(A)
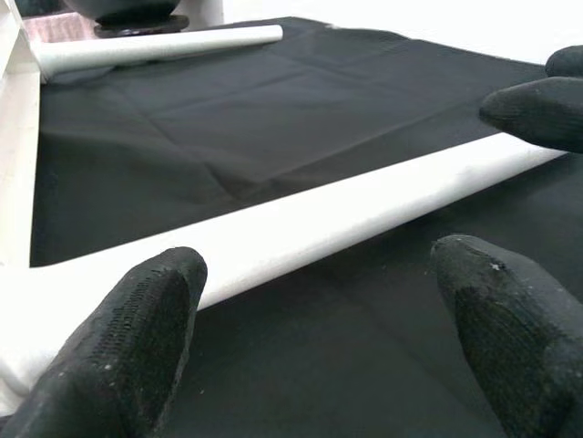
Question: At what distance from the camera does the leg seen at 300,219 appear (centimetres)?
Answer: around 18.1 cm

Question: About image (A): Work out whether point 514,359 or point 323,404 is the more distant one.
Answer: point 323,404

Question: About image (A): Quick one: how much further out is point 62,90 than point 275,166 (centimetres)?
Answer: around 16.9 cm

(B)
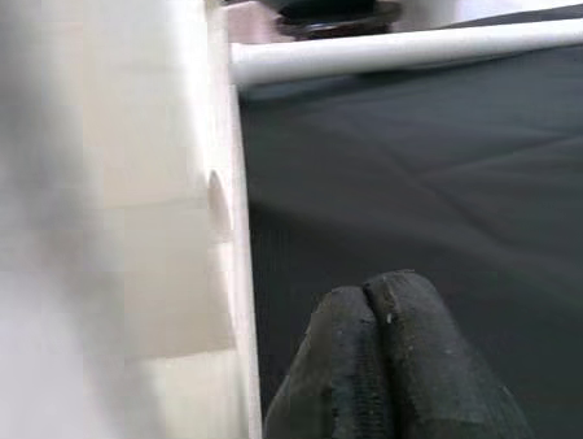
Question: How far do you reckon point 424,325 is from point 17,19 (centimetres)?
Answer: around 8.0 cm

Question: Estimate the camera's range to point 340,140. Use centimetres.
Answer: around 40.7 cm

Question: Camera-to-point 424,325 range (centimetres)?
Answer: around 7.0 cm

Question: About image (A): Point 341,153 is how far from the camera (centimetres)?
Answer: around 34.4 cm

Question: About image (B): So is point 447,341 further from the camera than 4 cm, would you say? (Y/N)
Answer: Y

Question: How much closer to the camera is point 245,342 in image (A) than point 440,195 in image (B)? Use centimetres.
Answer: 13.0 cm

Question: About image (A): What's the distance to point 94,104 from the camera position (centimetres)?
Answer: around 45.6 cm

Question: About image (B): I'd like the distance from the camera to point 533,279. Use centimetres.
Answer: around 23.5 cm

